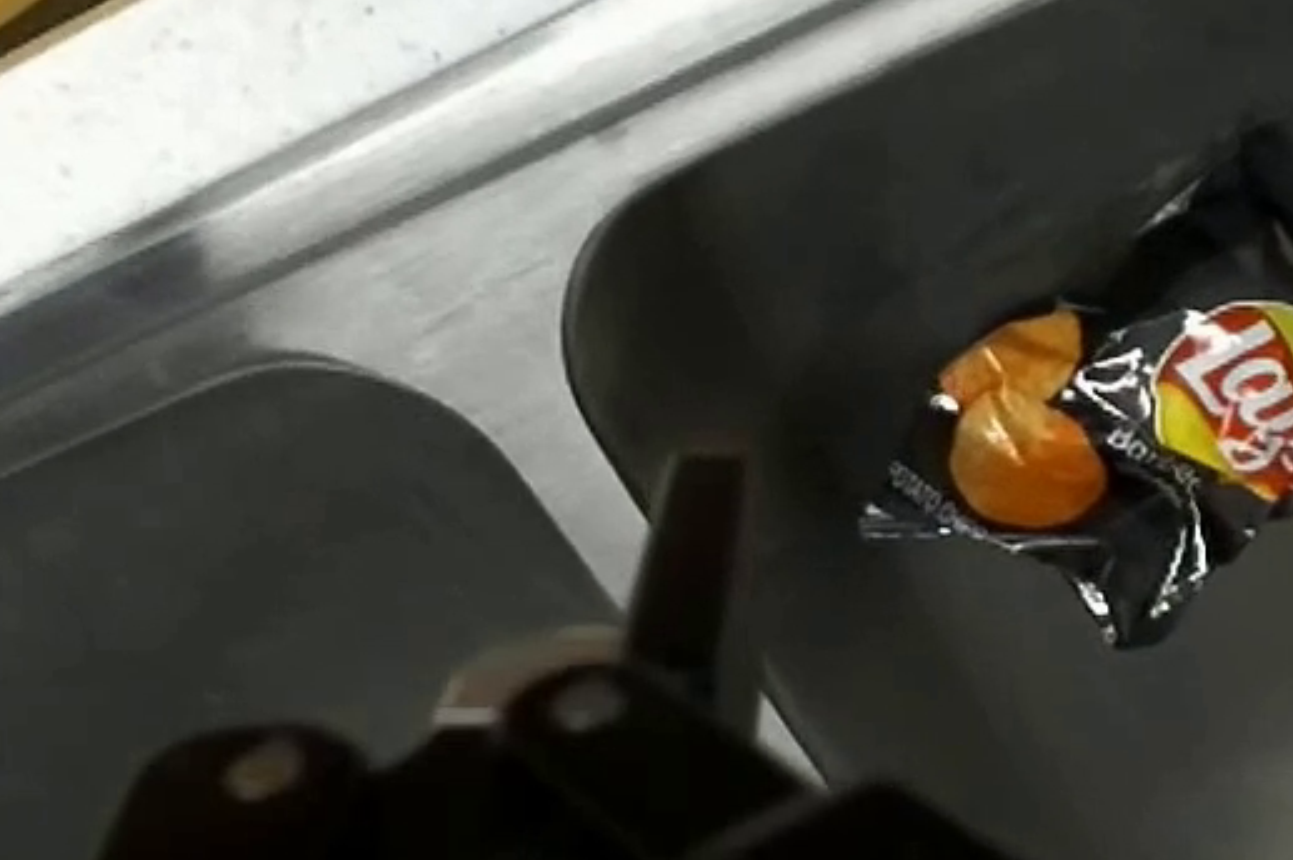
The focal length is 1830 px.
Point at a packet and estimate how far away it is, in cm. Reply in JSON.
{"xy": [1149, 421], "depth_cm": 49.7}
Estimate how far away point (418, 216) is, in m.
0.394
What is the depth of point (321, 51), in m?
0.376
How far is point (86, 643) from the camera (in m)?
0.622
